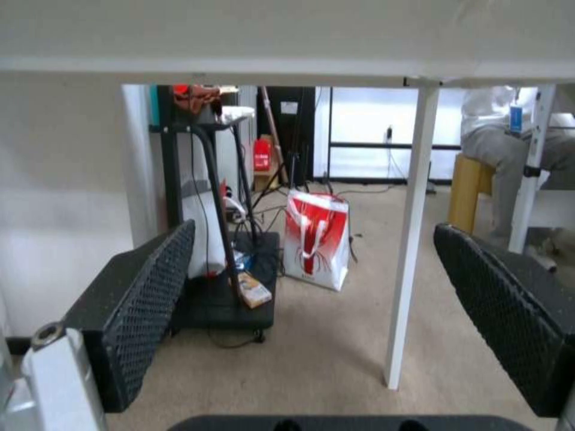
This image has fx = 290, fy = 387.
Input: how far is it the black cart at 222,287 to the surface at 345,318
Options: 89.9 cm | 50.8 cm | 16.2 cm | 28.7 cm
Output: 50.8 cm
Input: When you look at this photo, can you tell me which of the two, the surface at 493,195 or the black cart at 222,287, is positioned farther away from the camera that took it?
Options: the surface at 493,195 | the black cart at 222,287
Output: the surface at 493,195
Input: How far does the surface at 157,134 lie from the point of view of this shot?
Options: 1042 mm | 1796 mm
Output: 1042 mm
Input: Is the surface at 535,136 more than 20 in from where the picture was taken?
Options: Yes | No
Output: Yes
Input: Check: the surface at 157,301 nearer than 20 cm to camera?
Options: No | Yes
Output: Yes
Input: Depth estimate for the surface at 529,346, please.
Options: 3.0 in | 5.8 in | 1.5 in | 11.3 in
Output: 3.0 in
